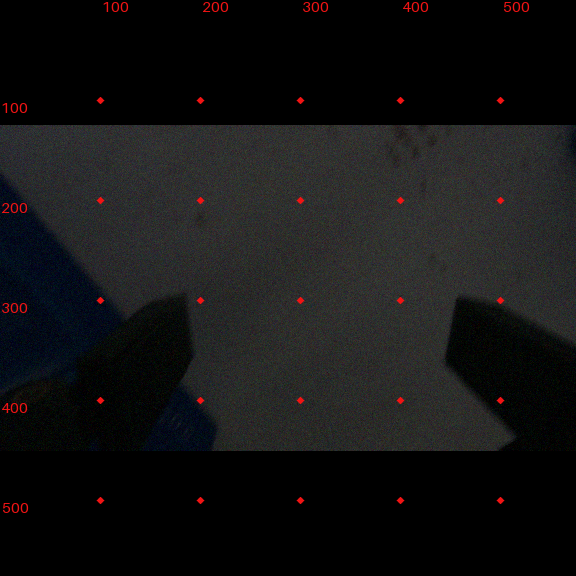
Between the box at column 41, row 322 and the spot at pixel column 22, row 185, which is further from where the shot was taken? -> Comparing the box at column 41, row 322 and the spot at pixel column 22, row 185, the more distant object is the spot at pixel column 22, row 185.
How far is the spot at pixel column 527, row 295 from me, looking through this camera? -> By my estimate, the spot at pixel column 527, row 295 is 21cm from the camera.
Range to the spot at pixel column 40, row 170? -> In camera coordinates, the spot at pixel column 40, row 170 has a depth of 17cm.
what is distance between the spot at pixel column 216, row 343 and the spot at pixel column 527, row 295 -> The spot at pixel column 216, row 343 and the spot at pixel column 527, row 295 sit about 22cm from each other.
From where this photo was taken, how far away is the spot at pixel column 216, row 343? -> Relative to the camera, the spot at pixel column 216, row 343 sits at a depth of 20cm.
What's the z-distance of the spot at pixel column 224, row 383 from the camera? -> The camera depth at the spot at pixel column 224, row 383 is 21cm.
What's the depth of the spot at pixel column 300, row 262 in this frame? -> The camera is separated from the spot at pixel column 300, row 262 by 19cm.
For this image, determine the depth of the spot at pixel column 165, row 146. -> Looking through the camera, the spot at pixel column 165, row 146 is about 17cm away.
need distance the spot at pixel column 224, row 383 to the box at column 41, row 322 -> The vector from the spot at pixel column 224, row 383 to the box at column 41, row 322 has a length of 11cm.
